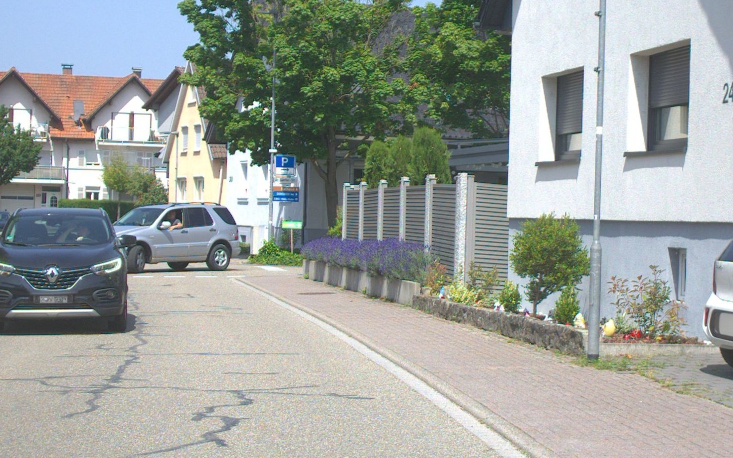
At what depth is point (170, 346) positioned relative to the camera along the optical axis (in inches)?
751

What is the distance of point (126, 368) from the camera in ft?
53.0

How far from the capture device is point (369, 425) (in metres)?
12.1

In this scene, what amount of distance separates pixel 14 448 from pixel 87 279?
35.9 ft

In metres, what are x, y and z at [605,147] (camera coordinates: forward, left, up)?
(22.00, -3.07, 1.05)

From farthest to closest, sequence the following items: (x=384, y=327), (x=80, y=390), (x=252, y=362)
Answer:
(x=384, y=327) > (x=252, y=362) > (x=80, y=390)

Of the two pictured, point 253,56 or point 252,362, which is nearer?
point 252,362

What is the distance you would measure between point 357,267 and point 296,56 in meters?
17.0

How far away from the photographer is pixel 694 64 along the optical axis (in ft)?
65.0

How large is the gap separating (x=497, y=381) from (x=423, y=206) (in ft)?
52.4

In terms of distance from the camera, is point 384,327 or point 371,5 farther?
point 371,5

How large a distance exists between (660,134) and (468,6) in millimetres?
33831

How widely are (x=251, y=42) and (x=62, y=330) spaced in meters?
32.0

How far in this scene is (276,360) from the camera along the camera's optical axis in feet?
56.0

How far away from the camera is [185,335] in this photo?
20803 millimetres

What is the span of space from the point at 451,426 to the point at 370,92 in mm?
40446

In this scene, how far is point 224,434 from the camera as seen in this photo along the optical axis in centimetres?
1154

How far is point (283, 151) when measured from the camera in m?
53.8

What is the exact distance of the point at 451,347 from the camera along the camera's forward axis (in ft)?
61.0

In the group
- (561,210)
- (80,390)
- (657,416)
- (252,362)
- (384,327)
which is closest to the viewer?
(657,416)

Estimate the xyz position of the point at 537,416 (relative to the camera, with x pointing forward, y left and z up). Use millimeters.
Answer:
(12512, -1255, -1364)

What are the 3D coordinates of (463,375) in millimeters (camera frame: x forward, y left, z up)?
(15422, -882, -1310)

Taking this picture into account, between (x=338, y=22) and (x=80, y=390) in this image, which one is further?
(x=338, y=22)
